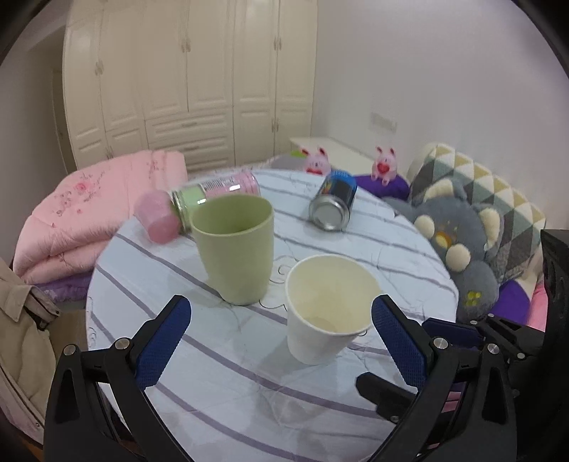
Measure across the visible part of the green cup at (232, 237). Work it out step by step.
Actual size ≈ 11.9 cm
Opposite edges: (232, 193), (232, 304)
Size in pixels = 304 - 193 = 111 px
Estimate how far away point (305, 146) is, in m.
1.56
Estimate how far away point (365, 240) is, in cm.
32.7
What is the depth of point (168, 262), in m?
0.27
